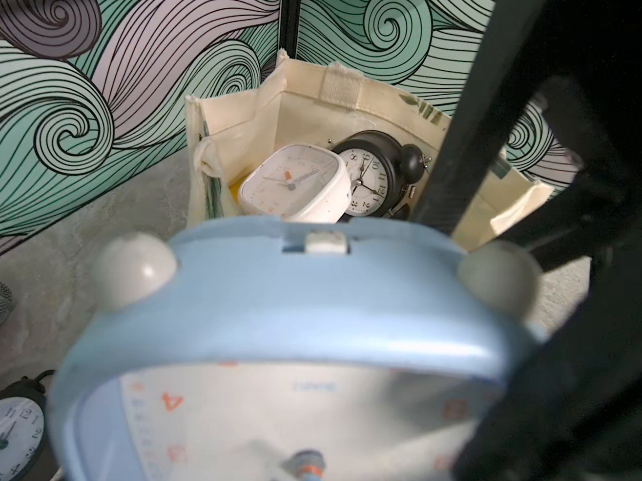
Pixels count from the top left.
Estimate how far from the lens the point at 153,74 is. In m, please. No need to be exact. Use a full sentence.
The estimated depth of the point at 153,74 from the camera is 0.51 m.
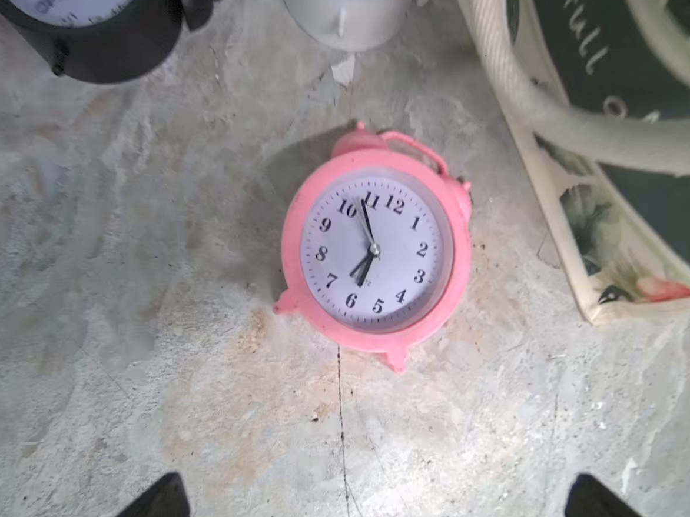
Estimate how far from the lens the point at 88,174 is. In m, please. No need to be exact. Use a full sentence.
The estimated depth of the point at 88,174 from the camera is 0.24 m.
